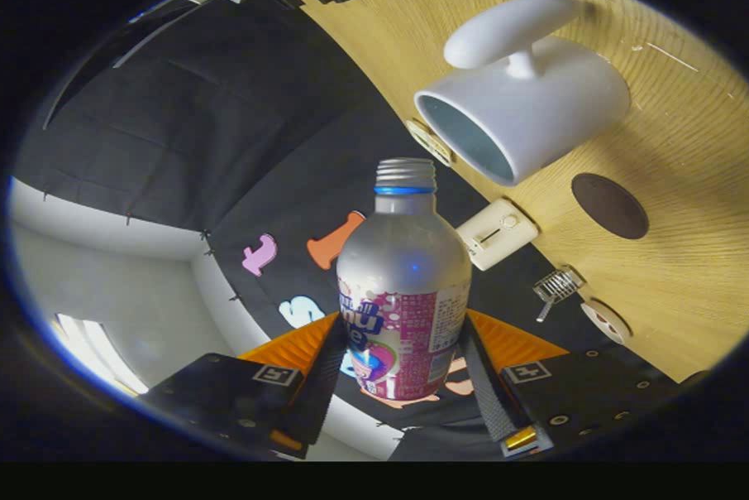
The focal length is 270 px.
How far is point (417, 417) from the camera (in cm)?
73.2
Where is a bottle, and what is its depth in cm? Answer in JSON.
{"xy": [403, 263], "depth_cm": 10.0}
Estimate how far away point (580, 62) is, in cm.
7.5
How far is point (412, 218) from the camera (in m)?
0.111
